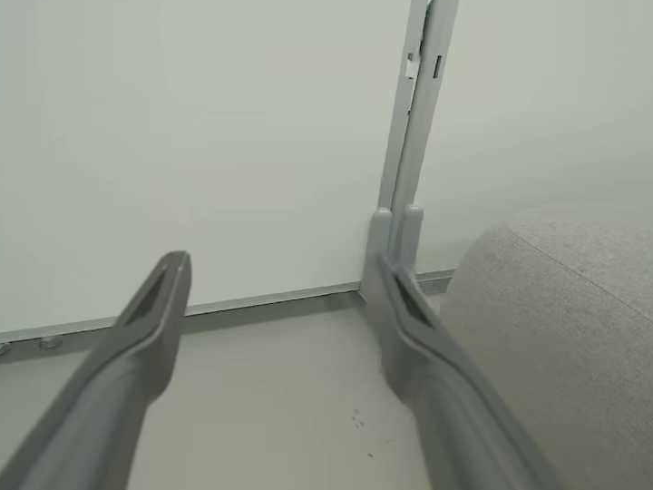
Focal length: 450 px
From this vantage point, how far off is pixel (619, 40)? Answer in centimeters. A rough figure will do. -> 86
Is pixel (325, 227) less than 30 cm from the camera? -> No.
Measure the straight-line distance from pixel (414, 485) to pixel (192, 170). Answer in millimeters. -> 541
